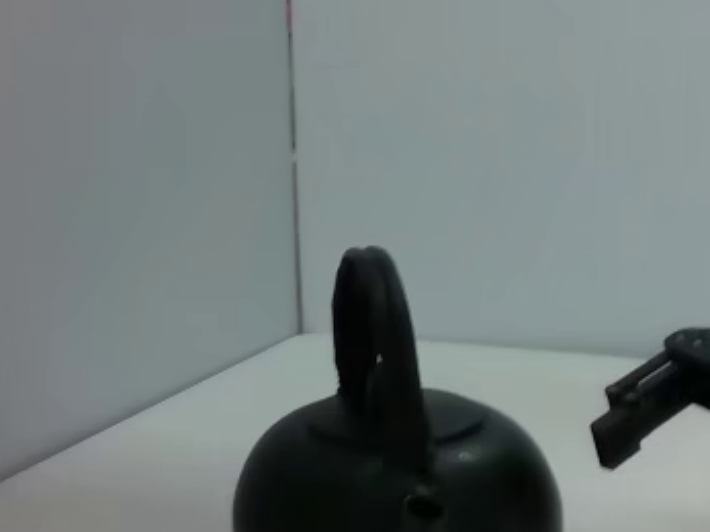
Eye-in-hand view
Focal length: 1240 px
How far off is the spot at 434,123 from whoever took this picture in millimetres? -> Approximately 944 mm.
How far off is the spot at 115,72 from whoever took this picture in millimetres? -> Approximately 769 mm.
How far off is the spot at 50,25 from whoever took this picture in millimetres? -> Approximately 710 mm.
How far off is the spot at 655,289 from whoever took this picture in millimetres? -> Approximately 908 mm.
